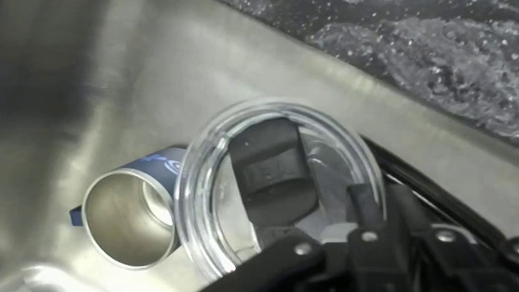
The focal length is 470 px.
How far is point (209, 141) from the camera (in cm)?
21.4
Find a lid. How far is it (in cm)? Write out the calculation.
Position in the image: (276, 159)
Edges: (174, 206), (369, 149)
Apparent size = sqrt((369 - 174)^2 + (206 - 149)^2) = 203 px
True size ≈ 9.1 cm
Distance = focal length * true size / apparent size = 470 * 9.1 / 203 = 21.1 cm
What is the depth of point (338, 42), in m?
0.286
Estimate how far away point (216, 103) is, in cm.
47.1
